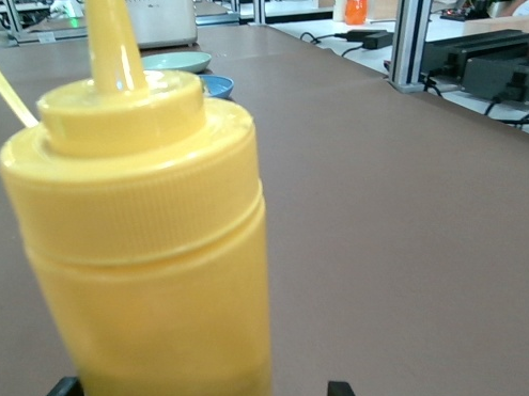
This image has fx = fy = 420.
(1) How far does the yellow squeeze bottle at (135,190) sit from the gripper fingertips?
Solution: 0.109 m
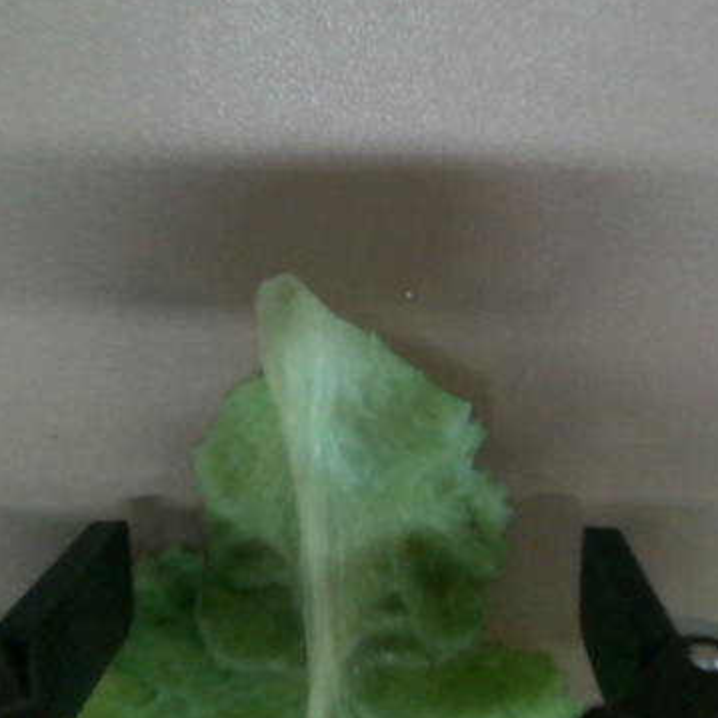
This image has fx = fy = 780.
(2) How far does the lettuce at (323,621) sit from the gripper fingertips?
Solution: 0.027 m
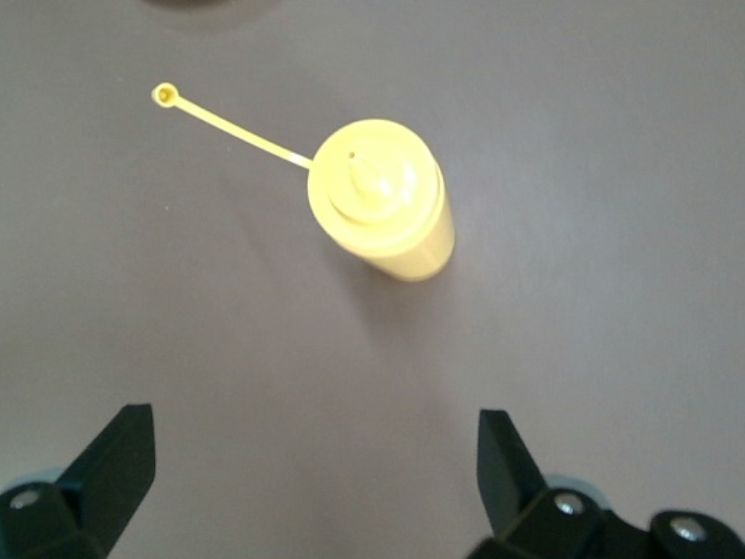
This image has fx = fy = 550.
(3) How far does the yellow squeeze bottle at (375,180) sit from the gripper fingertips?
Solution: 0.110 m
